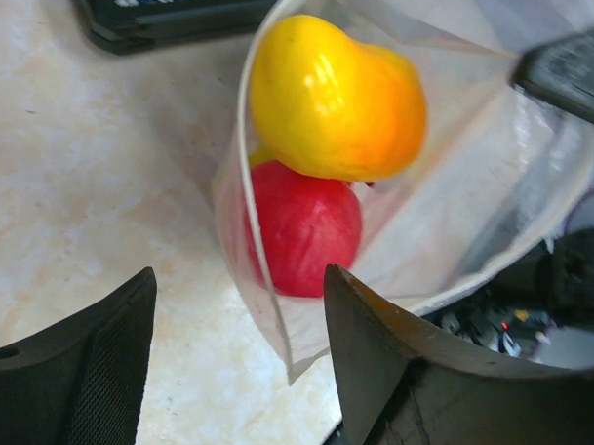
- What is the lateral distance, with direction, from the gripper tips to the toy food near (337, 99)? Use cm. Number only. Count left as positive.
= -3.2
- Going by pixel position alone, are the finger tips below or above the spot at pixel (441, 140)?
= below
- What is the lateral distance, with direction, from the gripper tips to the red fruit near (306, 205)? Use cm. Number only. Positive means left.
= -3.0
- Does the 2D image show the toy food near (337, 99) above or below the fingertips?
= above
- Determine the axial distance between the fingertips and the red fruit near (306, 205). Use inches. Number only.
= 2.1
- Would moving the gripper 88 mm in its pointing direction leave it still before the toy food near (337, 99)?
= no
